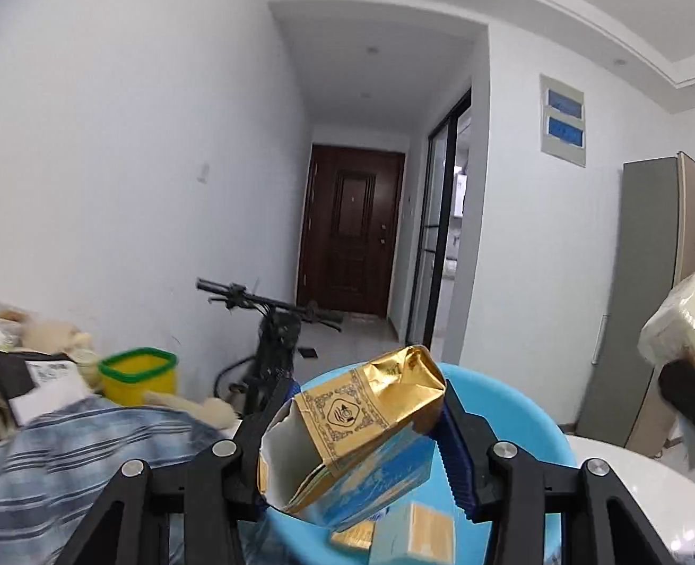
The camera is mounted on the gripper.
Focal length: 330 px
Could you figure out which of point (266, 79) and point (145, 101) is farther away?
point (266, 79)

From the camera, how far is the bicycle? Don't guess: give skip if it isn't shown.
99.2 centimetres

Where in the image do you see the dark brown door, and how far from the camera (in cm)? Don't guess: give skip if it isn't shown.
(349, 230), 417.3 centimetres

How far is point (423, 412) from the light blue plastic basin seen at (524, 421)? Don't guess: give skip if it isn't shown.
31.7 centimetres

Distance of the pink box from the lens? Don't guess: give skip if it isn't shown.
skip

